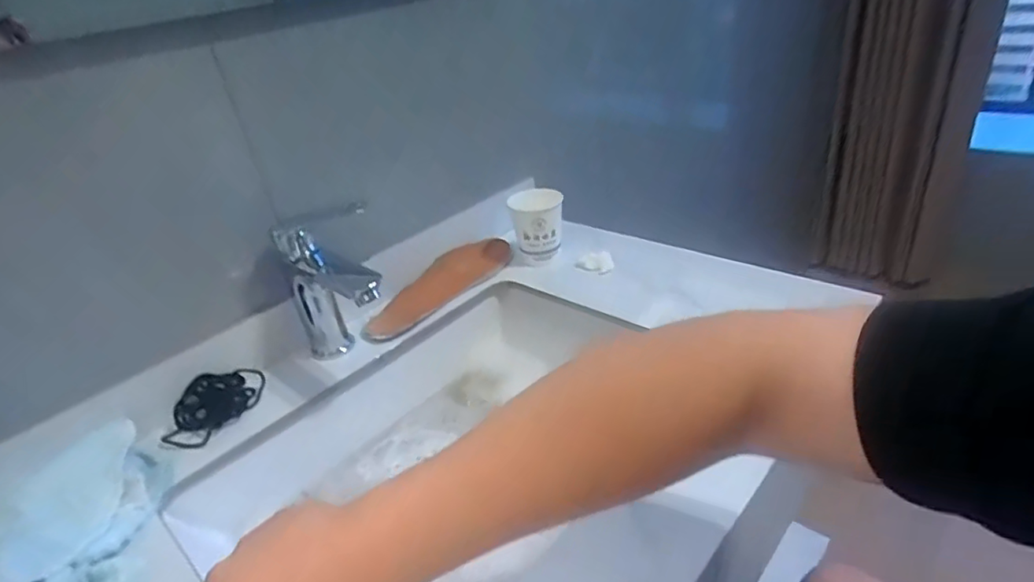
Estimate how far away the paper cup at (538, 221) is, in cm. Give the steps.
Edges: (535, 187), (535, 262)
Real size ≈ 10.2 cm
Size in the image = 262 − 187 = 75 px
Focal length ≈ 570 px
Depth = focal length × real size ÷ size in the image = 570 × 10.2 ÷ 75 = 77.5 cm
